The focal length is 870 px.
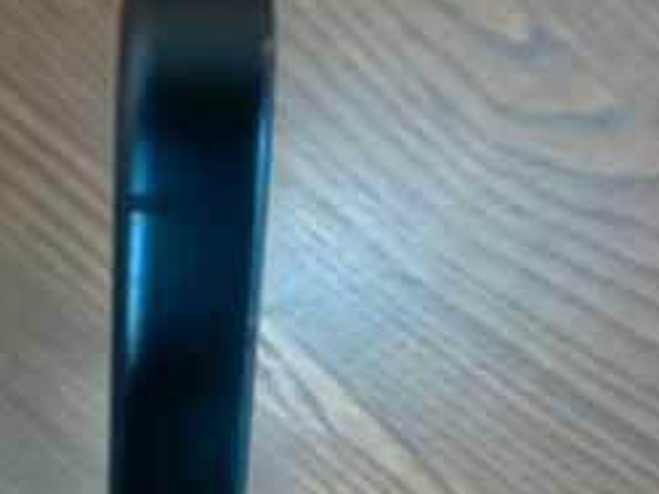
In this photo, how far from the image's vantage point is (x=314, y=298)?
284 mm

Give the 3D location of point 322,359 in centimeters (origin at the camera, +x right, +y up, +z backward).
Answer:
(-0.3, -3.7, -28.7)

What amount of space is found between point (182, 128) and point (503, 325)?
253 millimetres

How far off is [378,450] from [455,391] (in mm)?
32

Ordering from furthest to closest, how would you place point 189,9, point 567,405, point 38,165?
1. point 567,405
2. point 38,165
3. point 189,9

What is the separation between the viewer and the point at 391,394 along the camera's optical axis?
29.4cm

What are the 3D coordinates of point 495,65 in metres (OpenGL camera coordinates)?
(0.049, 0.055, -0.290)

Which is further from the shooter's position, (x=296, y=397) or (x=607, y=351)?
(x=607, y=351)

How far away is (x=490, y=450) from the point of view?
1.000ft

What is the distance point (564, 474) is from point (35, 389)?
18.1 centimetres

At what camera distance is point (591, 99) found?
299mm

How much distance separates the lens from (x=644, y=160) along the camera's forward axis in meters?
0.306

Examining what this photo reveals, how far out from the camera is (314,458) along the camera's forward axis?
290 millimetres

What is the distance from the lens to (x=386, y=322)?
291 mm

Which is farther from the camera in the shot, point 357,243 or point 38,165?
point 357,243

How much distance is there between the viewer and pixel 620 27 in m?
0.299

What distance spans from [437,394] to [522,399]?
0.029 m

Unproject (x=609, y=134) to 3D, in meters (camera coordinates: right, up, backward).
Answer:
(0.085, 0.034, -0.302)

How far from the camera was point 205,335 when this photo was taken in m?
0.060

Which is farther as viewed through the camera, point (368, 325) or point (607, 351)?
point (607, 351)

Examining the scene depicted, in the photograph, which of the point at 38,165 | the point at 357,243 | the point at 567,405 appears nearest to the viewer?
the point at 38,165

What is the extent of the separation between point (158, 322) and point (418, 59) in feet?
0.775

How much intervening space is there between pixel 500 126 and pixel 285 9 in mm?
77
